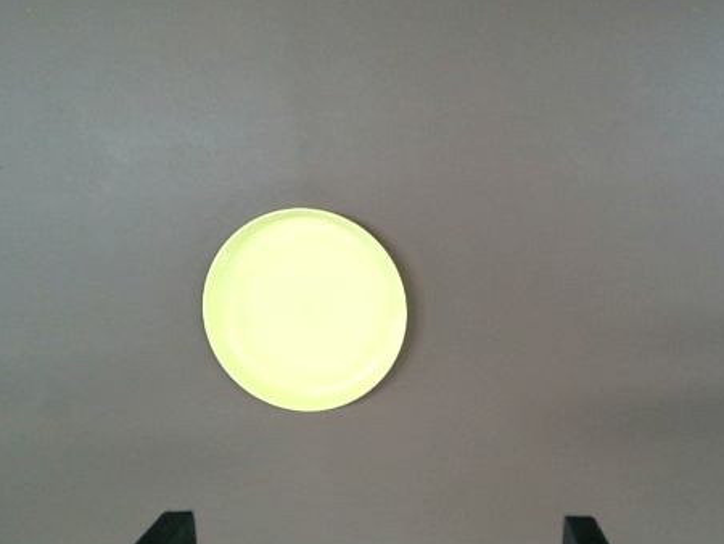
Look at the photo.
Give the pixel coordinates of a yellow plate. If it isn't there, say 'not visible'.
column 304, row 308
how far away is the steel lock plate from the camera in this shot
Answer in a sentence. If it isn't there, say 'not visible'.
not visible
